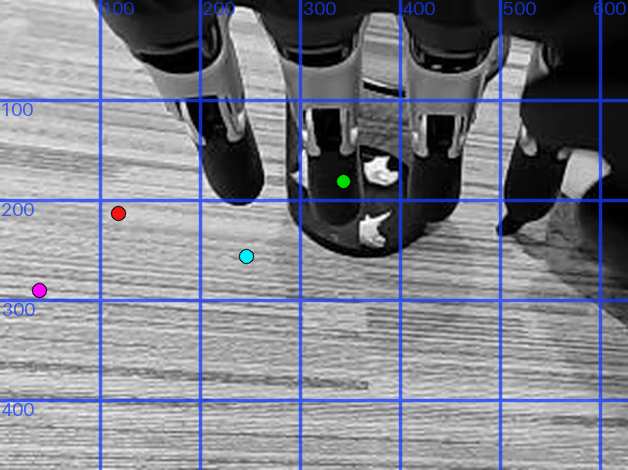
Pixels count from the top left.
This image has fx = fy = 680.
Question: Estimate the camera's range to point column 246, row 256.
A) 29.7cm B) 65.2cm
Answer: B) 65.2cm

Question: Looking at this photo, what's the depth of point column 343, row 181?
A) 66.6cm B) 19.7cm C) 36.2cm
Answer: B) 19.7cm

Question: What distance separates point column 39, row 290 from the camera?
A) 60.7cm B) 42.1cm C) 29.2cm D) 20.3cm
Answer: A) 60.7cm

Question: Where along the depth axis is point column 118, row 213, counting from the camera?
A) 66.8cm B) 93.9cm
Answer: A) 66.8cm

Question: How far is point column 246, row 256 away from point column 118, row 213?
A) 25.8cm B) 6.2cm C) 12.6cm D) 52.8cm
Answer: C) 12.6cm

